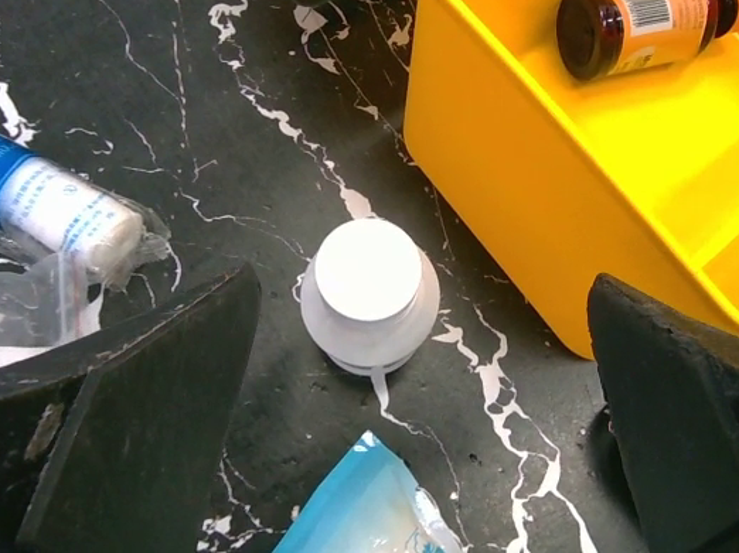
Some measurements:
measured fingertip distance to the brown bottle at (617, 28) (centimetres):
17.3
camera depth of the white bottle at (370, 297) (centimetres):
14.6
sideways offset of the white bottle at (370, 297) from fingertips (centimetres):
1.3 left
